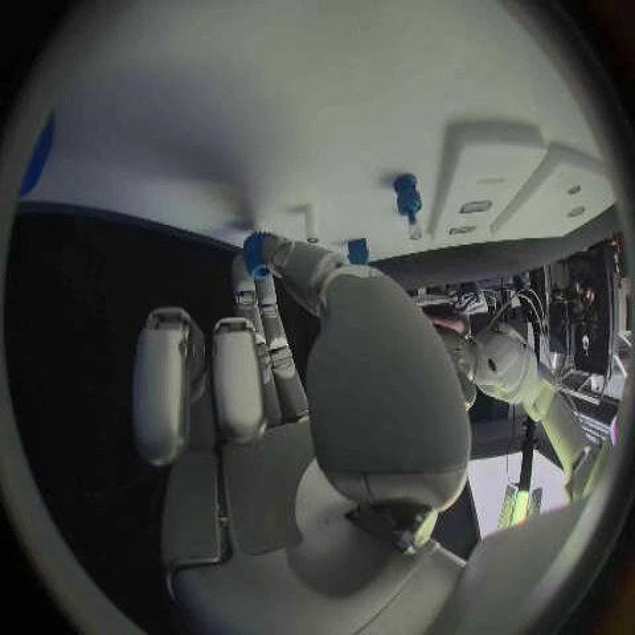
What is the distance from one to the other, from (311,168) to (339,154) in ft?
0.05

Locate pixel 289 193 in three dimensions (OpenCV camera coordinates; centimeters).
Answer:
(-1.4, -5.8, 9.4)

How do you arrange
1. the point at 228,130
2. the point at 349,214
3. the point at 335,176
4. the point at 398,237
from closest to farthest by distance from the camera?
the point at 228,130 → the point at 335,176 → the point at 349,214 → the point at 398,237

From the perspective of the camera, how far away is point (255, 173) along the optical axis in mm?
76

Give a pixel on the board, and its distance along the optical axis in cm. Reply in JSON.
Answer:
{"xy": [331, 119], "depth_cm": 5.2}

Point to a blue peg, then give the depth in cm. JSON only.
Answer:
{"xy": [406, 197], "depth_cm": 8.3}

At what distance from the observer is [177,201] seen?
79 millimetres

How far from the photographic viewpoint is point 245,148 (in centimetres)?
6.0

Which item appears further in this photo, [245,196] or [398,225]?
[398,225]

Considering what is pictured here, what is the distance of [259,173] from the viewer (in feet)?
0.25

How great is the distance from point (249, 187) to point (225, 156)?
0.02 metres

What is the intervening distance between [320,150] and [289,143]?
0.01m

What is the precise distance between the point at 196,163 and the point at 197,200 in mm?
28

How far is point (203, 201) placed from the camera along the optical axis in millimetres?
86

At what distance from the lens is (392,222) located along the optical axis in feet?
0.43

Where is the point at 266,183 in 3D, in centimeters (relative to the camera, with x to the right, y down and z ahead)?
(-2.4, -5.7, 8.3)

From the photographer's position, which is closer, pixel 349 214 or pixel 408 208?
pixel 408 208

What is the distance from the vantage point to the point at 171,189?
69 mm

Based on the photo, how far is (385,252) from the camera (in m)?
0.20
